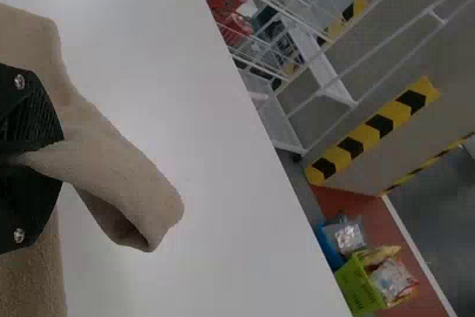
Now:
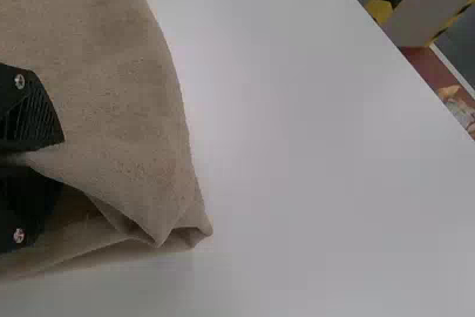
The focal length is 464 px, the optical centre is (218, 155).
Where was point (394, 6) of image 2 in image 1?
[353, 156]
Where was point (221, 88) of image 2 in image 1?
[123, 303]
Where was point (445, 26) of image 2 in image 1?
[398, 181]
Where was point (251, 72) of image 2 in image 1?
[162, 282]
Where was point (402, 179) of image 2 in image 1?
out of view
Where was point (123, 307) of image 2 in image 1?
out of view
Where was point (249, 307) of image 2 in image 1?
out of view
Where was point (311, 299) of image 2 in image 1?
out of view
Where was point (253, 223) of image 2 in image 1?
out of view
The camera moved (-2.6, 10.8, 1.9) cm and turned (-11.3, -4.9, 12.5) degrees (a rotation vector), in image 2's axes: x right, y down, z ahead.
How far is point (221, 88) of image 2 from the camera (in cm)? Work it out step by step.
In image 1: (123, 303)
Lens distortion: small
With the camera's turn undone = (123, 303) rotated by (11.3, 4.9, -12.5) degrees = (189, 218)
Disparity in y = 218 - 88 = 130 px
Pixels from centre = 218 - 155 = 63 px
Depth = (focal length * move down - pixels from centre * move ahead) / disparity = (464 * 10.8 - 63 * 1.9) / 130 = (5011.2 - 119.7) / 130 = 4891.5 / 130 = 37.6 cm
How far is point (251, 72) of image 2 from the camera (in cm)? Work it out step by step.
In image 1: (162, 282)
Lens distortion: small
With the camera's turn undone = (162, 282) rotated by (11.3, 4.9, -12.5) degrees = (221, 192)
Disparity in y = 192 - 72 = 120 px
Pixels from centre = 192 - 155 = 37 px
Depth = (focal length * move down - pixels from centre * move ahead) / disparity = (464 * 10.8 - 37 * 1.9) / 120 = (5011.2 - 70.3) / 120 = 4940.9 / 120 = 41.2 cm
